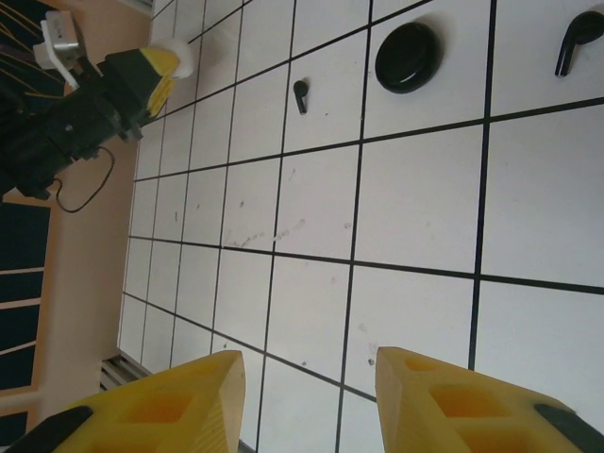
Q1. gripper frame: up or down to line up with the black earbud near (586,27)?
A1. up

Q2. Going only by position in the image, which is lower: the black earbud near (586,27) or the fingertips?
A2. the fingertips

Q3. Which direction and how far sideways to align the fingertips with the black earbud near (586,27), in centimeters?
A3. right by 14.8 centimeters

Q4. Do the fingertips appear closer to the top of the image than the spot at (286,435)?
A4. yes

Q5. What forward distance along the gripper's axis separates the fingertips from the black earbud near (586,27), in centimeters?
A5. 15.6 centimeters

